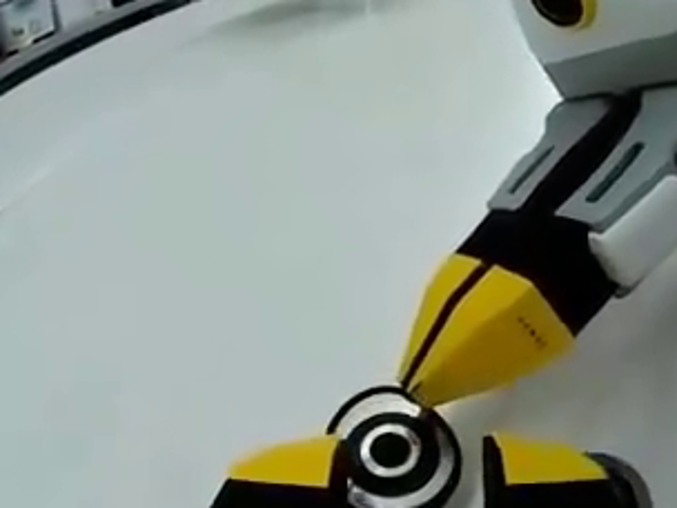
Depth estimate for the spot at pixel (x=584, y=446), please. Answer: 15 centimeters
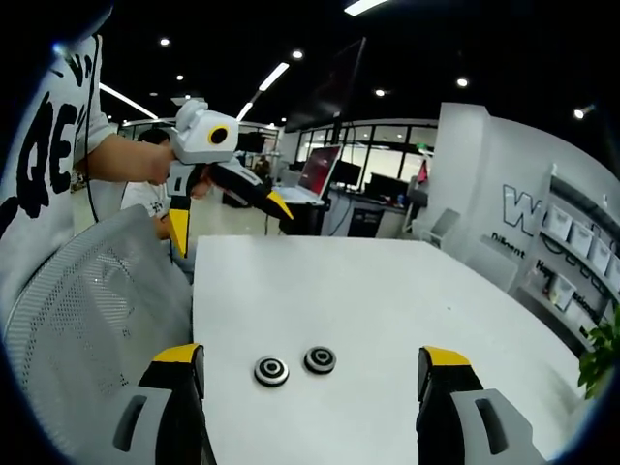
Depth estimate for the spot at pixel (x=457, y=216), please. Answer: 185 centimeters
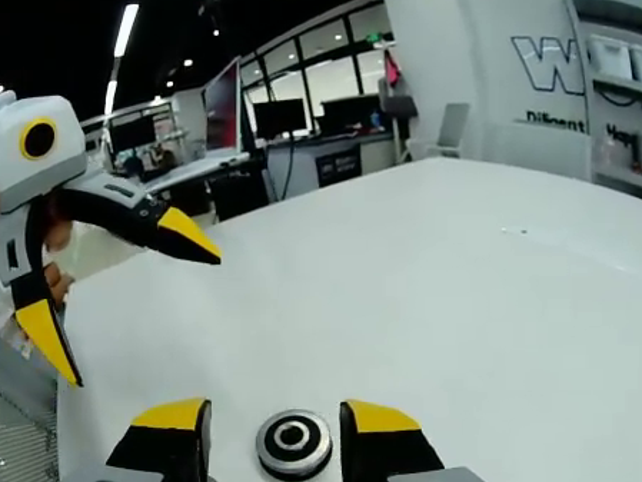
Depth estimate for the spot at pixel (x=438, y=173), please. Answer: 80 centimeters
